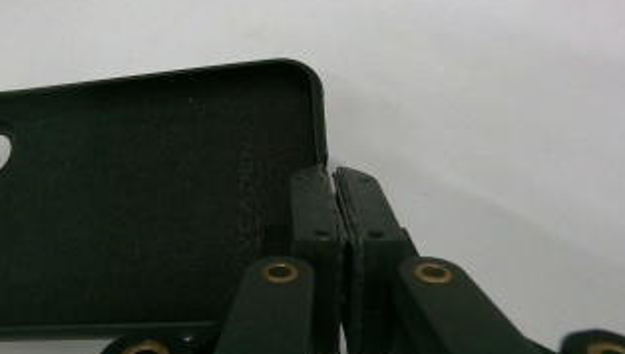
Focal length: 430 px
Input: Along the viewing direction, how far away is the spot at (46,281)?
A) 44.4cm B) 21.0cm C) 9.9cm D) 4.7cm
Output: C) 9.9cm
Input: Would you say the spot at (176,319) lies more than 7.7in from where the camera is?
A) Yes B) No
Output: B) No
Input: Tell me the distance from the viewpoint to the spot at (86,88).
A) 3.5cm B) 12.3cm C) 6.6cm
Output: B) 12.3cm
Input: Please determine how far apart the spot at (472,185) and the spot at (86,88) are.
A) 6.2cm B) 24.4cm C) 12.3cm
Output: C) 12.3cm
